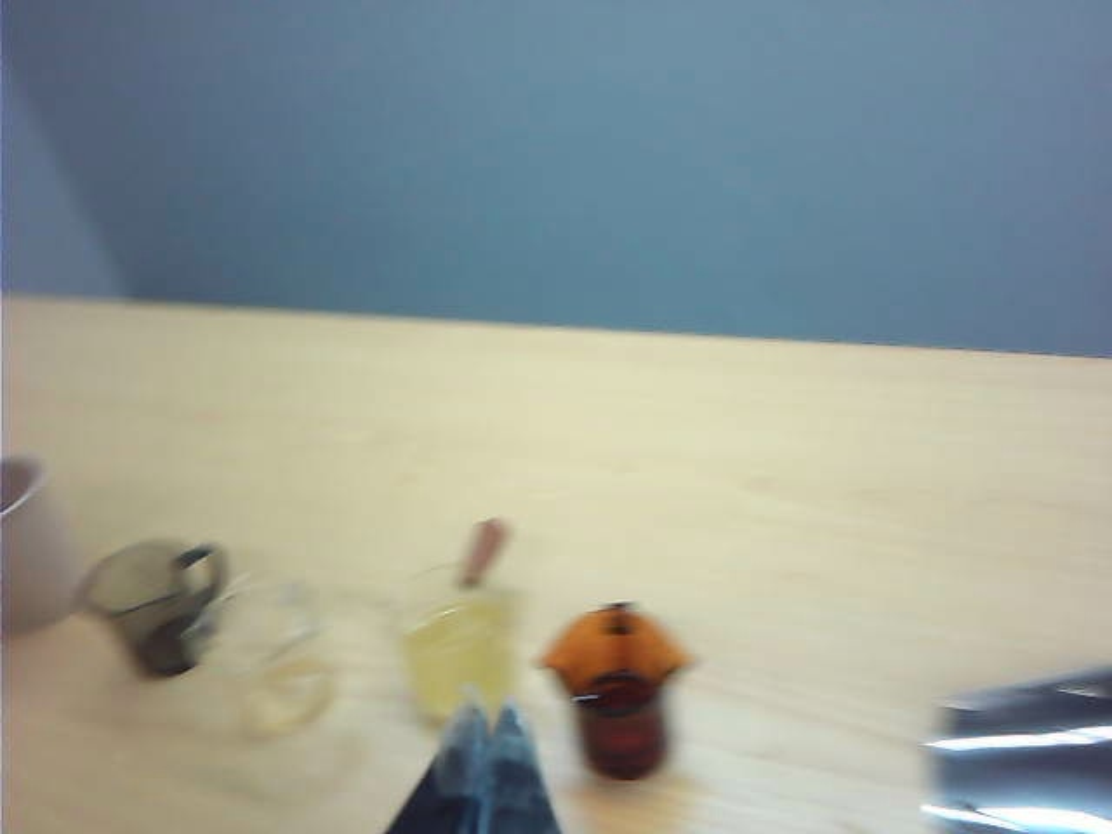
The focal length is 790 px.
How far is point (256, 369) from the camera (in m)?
0.762
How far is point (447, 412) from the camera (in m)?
0.663
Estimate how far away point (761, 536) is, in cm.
50.7
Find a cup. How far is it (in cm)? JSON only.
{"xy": [40, 555], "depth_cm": 48.9}
